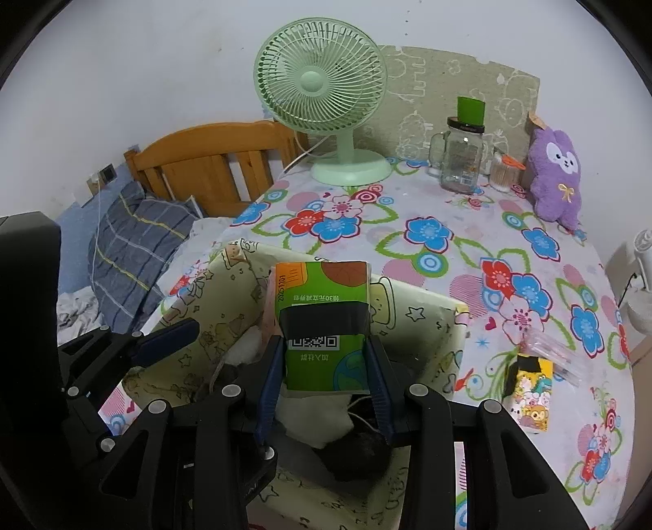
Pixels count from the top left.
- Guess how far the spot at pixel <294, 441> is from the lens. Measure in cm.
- Somewhere near 17.0 centimetres.
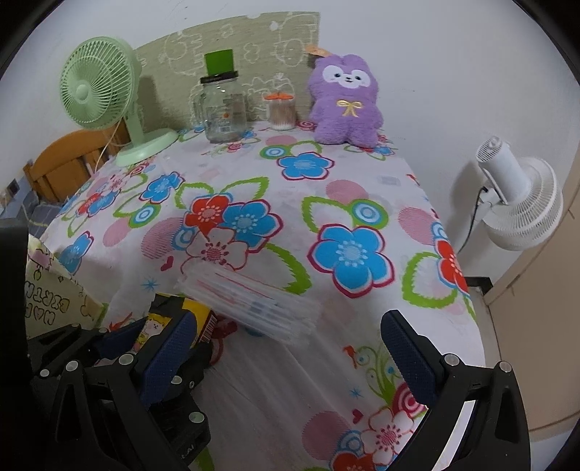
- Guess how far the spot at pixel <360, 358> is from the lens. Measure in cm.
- Somewhere near 13.8 centimetres.
